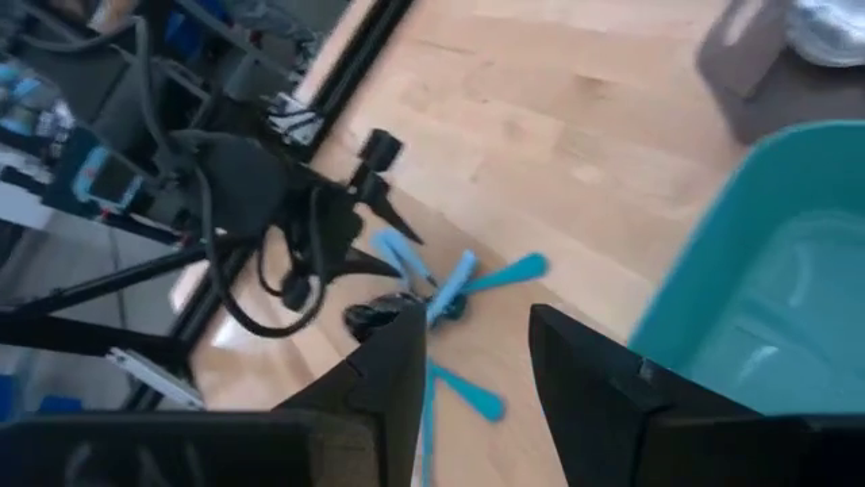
You're trying to reach the teal bin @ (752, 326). Move left or right?
Answer: right
Relative to my gripper, is the light-blue handle @ (530, 268) on the left or the right?
Answer: right
What is the depth gap between the gripper fingertips and the teal bin, along the approach direction only in inches? Leave out the unit.
Answer: 5.5
How much more forward travel do the fingers need to be level with the light-blue handle @ (530, 268) in inches? Leave out the unit.
Answer: 10.0
